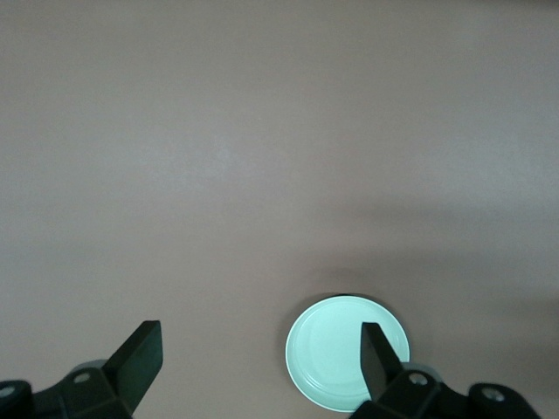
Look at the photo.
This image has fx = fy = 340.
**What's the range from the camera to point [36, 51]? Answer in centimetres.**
Point [36, 51] sits about 53.0 centimetres away.

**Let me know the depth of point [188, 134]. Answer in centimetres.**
Around 53.0 centimetres.

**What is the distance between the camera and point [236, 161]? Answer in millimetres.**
531 millimetres, roughly.

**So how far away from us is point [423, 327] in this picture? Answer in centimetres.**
Approximately 54.3 centimetres.

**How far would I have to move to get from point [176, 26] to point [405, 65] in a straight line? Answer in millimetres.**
Looks like 356 millimetres.

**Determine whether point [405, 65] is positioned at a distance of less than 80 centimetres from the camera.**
Yes

